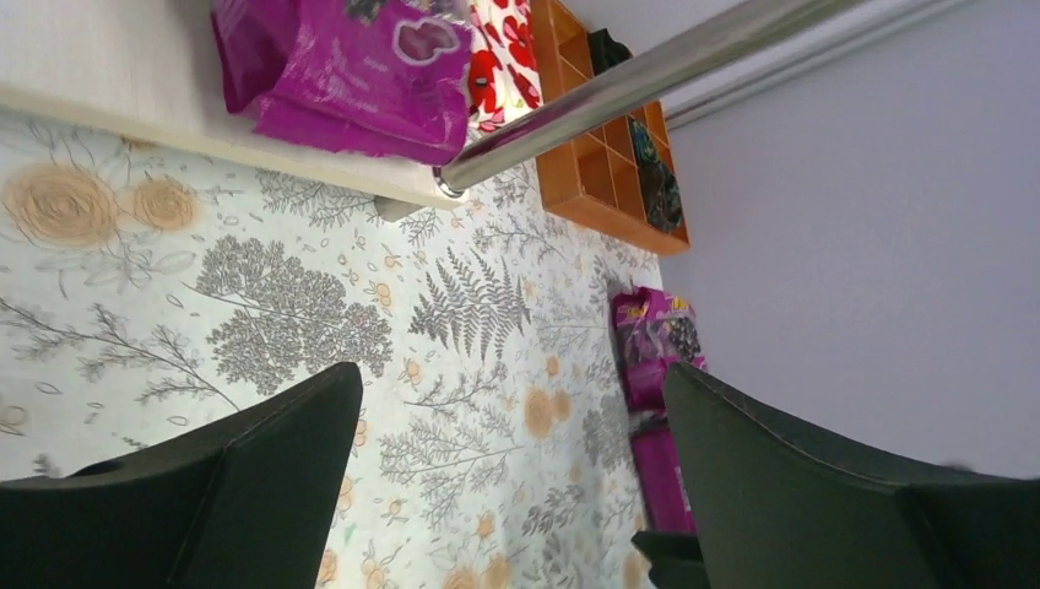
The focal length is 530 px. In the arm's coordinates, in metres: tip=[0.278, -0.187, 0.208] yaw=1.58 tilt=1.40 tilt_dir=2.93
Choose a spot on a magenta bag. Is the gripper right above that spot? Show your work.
Magenta bag: at (345, 68)
Going straight down, the gripper lands at: (203, 436)
Offset right in the image ≈ -0.029 m, ignoring height (the point only appears right of the landing spot because of the viewpoint)
Offset up in the image ≈ 0.139 m
Image right, in the arm's axes = (cos(yaw), sin(yaw)) = (cos(1.58), sin(1.58)) = (-0.009, 1.000)
Image up, in the arm's axes = (-sin(yaw), cos(yaw)) = (-1.000, -0.009)
Move = offset right × image right + offset up × image up = -0.029 × (-0.009, 1.000) + 0.139 × (-1.000, -0.009) = (-0.139, -0.030) m
Target = tip + move = (0.278, -0.187) + (-0.139, -0.030) = (0.139, -0.217) m
Distance to move = √((-0.139)² + (-0.030)²) = 0.142 m
Lined up (within 0.02 m)? 0.142 ≥ 0.02, so no
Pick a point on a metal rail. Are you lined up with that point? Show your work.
Metal rail: at (759, 23)
Going straight down, the gripper lands at: (203, 436)
Offset right in the image ≈ 0.081 m
Offset up in the image ≈ 0.164 m
Image right, in the arm's axes = (cos(yaw), sin(yaw)) = (cos(1.58), sin(1.58)) = (-0.009, 1.000)
Image up, in the arm's axes = (-sin(yaw), cos(yaw)) = (-1.000, -0.009)
Move = offset right × image right + offset up × image up = 0.081 × (-0.009, 1.000) + 0.164 × (-1.000, -0.009) = (-0.165, 0.080) m
Target = tip + move = (0.278, -0.187) + (-0.165, 0.080) = (0.113, -0.107) m
Distance to move = √((-0.165)² + 0.080²) = 0.183 m
Lined up (within 0.02 m)? 0.183 ≥ 0.02, so no
